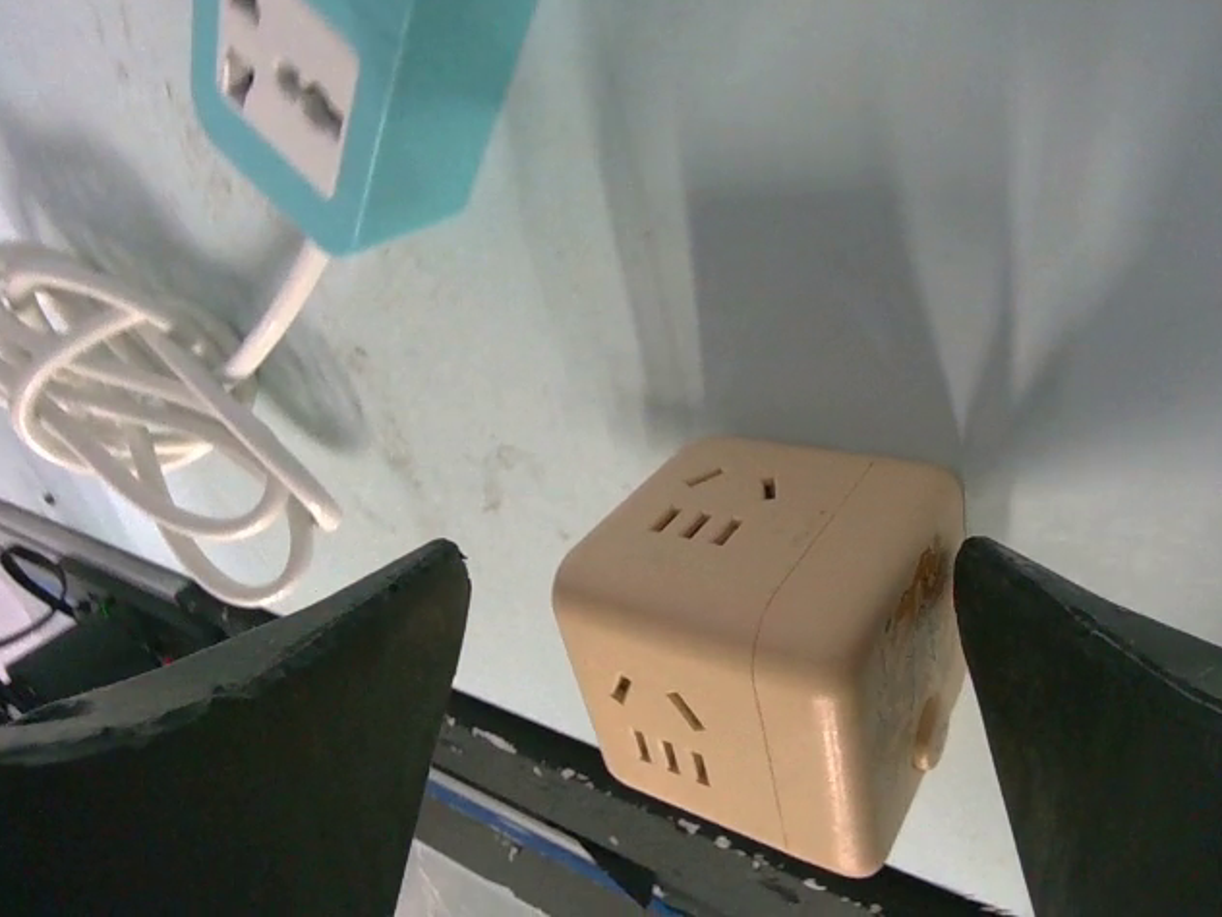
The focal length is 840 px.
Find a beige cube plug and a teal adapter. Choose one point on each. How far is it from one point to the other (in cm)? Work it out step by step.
Beige cube plug: at (756, 598), depth ≈ 12.9 cm
Teal adapter: at (347, 76), depth ≈ 14.3 cm
Difference across the image ≈ 11.3 cm
Depth difference = 14.3 - 12.9 = 1.4 cm
Straight-line distance = √(difference across the image² + depth difference²) = √(11.3² + 1.4²) = 11.4 cm
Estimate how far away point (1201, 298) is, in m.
0.12
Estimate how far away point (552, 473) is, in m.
0.22
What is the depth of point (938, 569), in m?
0.14
